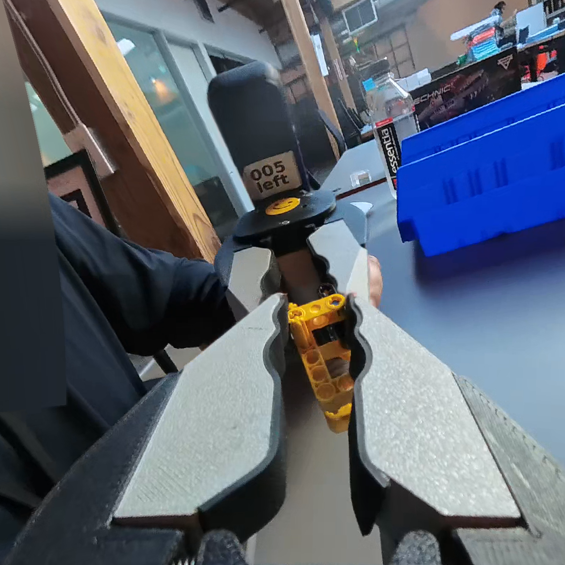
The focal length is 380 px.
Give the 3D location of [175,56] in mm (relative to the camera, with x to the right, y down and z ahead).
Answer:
(-1059, -2271, 4483)

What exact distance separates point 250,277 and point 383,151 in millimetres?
507

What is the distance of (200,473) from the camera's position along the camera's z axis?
68 mm

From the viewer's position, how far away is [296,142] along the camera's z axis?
10.61 inches

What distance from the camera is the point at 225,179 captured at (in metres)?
4.95

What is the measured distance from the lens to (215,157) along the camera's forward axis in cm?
487.2

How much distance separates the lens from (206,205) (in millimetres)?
4912

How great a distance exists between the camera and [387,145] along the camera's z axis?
63.8cm

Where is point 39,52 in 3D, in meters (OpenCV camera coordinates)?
(-0.539, -0.505, 1.016)

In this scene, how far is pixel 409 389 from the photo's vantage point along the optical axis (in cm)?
8.5

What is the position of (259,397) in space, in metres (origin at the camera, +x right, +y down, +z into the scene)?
(-0.005, 0.027, 0.086)

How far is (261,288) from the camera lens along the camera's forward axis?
209 millimetres

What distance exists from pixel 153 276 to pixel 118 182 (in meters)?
0.76

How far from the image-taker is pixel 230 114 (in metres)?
0.25
